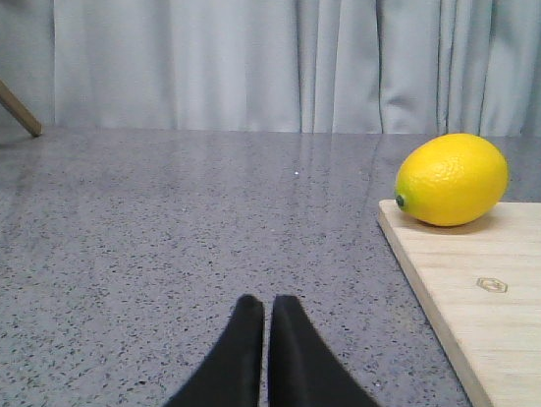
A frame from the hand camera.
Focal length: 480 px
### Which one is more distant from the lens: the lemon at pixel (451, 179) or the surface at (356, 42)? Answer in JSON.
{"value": "surface at (356, 42)"}

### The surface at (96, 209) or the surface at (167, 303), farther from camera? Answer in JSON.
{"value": "surface at (96, 209)"}

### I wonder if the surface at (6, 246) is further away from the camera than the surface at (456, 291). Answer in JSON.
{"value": true}

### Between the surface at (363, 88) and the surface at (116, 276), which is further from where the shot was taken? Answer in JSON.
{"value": "surface at (363, 88)"}

